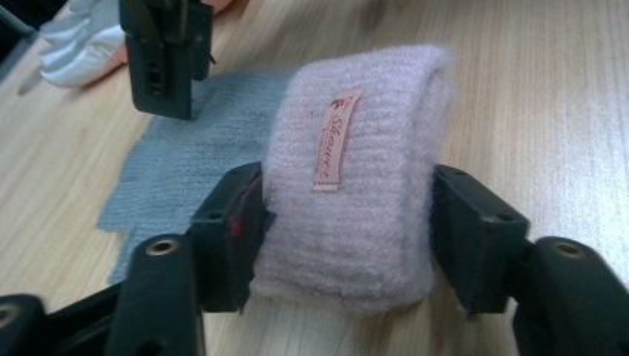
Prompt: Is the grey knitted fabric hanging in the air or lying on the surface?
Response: The grey knitted fabric is lying on the surface.

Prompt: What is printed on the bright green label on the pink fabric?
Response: The label on the pink fabric is pinkish, not bright green, and it has dark lettering that is hard to read with certainty.

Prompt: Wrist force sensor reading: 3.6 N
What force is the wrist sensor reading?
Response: The wrist force sensor is reading 3.6 N.

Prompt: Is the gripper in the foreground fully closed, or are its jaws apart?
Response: Its jaws are apart, with pink knitted fabric between them.

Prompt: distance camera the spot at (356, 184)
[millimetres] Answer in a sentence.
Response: The depth of the spot at (356, 184) is 98 mm.

